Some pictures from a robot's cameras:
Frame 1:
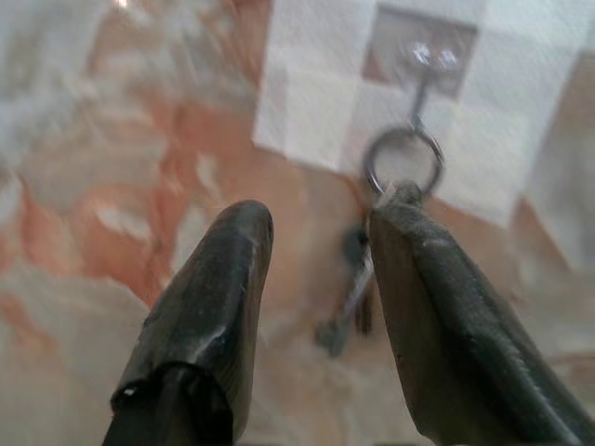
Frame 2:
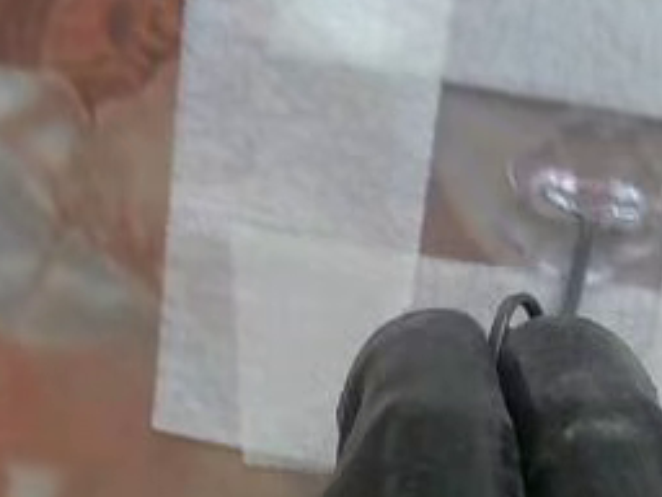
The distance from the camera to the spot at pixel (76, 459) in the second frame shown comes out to 15.0 cm.
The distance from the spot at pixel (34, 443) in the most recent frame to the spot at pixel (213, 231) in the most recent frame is 4.0 cm.
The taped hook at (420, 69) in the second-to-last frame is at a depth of 12.5 cm.
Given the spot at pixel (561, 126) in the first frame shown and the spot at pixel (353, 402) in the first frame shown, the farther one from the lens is the spot at pixel (353, 402) in the first frame shown.
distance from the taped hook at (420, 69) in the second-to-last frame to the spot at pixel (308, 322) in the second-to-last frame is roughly 11.0 cm
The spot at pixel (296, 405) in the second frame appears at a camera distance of 14.7 cm.
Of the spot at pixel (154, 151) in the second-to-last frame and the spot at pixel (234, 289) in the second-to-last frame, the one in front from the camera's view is the spot at pixel (234, 289) in the second-to-last frame.
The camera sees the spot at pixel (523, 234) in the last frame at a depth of 14.1 cm.
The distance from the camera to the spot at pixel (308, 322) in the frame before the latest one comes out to 16.5 cm.
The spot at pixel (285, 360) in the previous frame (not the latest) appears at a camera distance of 17.3 cm.
